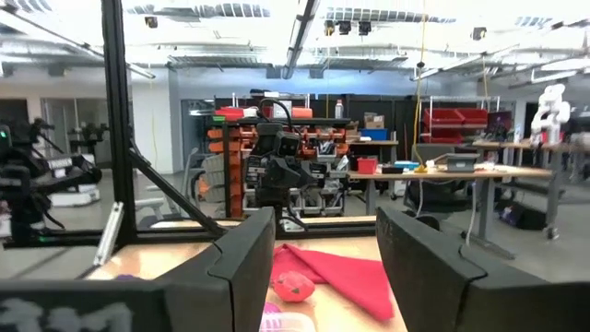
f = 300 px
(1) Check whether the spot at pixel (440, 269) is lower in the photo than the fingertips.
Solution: Yes.
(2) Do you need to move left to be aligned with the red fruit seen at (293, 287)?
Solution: Yes.
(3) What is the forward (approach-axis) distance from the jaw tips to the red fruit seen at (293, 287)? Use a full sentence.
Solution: The axial distance from the jaws to the red fruit seen at (293, 287) is 278 mm.
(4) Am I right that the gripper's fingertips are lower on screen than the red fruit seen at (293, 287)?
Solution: No.
